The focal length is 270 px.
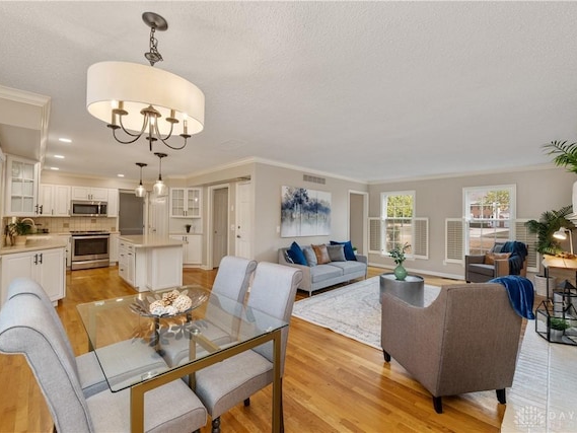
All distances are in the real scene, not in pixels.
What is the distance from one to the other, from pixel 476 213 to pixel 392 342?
4.76 m

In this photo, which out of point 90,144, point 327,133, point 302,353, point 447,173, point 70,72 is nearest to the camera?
point 70,72

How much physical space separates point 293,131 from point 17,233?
14.0ft

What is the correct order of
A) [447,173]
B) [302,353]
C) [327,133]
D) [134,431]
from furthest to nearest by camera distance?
[447,173] > [327,133] > [302,353] > [134,431]

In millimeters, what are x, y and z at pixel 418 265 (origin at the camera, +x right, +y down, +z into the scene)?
(3203, 1192, 6492)

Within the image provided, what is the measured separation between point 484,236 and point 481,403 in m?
4.61

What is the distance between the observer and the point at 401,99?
8.09 ft

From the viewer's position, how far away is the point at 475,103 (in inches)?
98.0

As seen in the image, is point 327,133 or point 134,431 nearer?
point 134,431

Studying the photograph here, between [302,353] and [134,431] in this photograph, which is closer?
[134,431]

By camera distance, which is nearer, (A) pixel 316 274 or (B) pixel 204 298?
(B) pixel 204 298

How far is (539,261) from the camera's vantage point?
15.8 ft

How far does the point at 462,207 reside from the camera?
5756 mm

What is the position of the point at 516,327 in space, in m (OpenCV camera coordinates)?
(1.59, 0.77, 1.80)

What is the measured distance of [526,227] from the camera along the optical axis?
492cm

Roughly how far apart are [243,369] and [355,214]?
22.4 ft

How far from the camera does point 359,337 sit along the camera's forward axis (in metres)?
3.02

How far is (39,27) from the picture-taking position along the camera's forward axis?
168 centimetres

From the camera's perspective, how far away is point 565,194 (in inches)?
182

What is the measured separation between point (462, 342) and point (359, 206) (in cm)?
634

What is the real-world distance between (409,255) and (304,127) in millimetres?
4884

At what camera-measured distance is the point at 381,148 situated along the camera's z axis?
13.6ft

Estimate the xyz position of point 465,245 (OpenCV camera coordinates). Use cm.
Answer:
(388, 64, 571)
